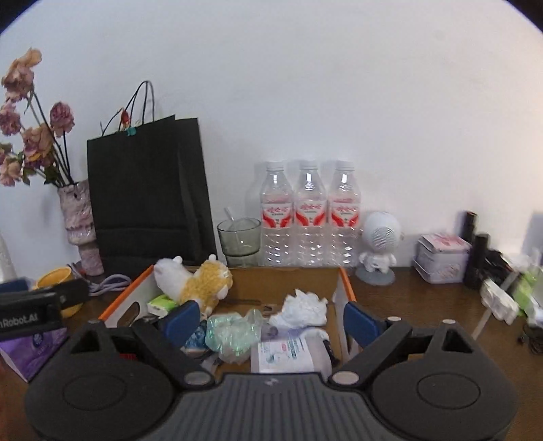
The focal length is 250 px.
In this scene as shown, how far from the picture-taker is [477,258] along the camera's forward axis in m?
0.386

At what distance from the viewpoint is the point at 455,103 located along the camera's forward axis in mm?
363

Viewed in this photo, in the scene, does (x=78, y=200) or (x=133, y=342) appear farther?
(x=78, y=200)

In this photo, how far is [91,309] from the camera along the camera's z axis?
402 millimetres

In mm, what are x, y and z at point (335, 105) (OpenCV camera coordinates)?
(118, -265, 418)

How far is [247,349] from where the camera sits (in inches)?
11.00

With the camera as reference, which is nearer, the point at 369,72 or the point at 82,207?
the point at 369,72

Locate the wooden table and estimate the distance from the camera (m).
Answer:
(407, 294), 0.422 m

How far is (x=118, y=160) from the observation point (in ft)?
1.349

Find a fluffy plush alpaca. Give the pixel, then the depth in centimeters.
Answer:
(200, 281), 36.2 centimeters

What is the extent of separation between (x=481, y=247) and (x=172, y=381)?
54.6cm

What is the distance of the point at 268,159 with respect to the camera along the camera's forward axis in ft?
1.574

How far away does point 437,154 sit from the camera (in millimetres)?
417

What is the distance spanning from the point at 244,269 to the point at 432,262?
363 millimetres

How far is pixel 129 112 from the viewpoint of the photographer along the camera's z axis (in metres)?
0.435

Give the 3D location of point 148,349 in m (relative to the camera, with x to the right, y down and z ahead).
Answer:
(-0.038, 0.032, 0.066)

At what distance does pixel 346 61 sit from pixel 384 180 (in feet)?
0.834

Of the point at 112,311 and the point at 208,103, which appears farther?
the point at 208,103

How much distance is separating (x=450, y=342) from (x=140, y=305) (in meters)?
0.415
